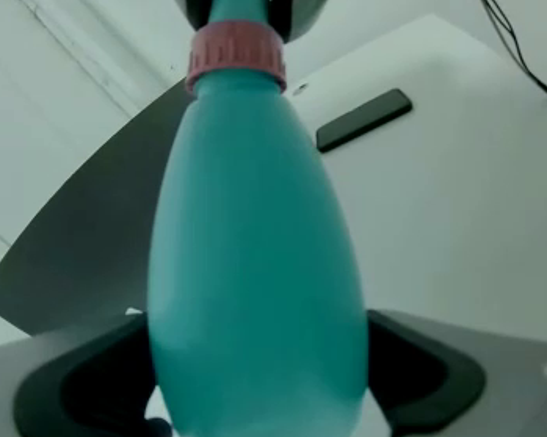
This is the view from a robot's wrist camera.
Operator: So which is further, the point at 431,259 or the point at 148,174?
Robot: The point at 148,174
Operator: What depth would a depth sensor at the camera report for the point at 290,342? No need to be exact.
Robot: Approximately 62 millimeters
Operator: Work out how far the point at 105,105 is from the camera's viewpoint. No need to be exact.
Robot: Approximately 554 millimeters
